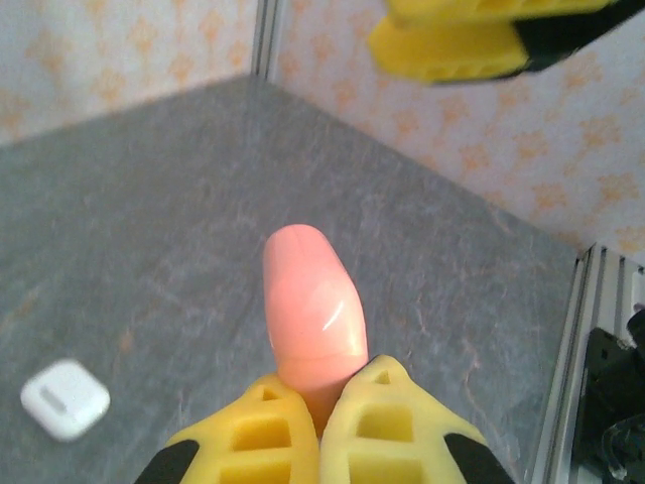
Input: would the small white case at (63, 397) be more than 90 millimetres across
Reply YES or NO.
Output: NO
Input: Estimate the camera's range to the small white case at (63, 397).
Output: In this image, the depth of the small white case at (63, 397) is roughly 0.298 metres.
